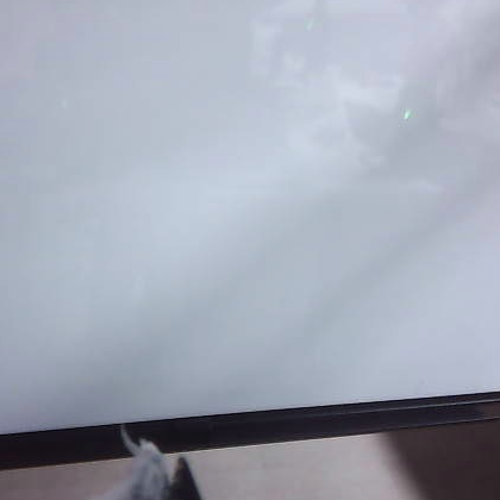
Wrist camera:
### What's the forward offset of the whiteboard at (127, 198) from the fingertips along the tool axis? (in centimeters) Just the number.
31.1

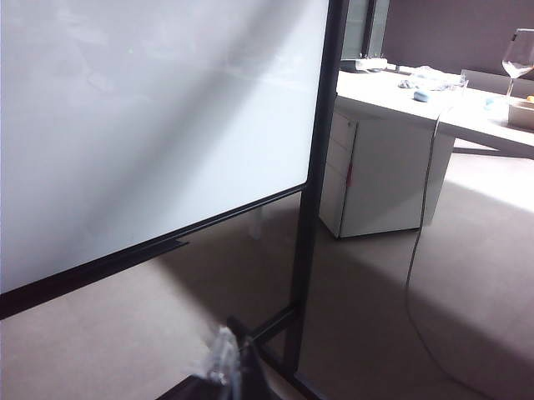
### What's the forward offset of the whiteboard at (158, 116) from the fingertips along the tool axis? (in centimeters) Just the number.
40.6

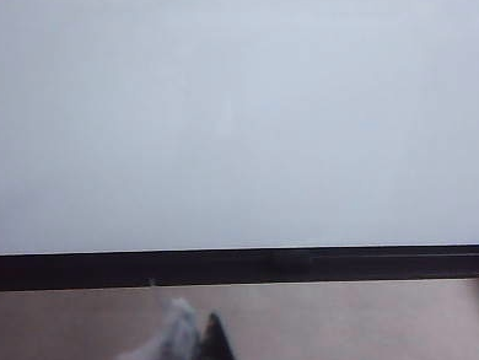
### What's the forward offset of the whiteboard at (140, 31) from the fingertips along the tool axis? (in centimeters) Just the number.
31.6

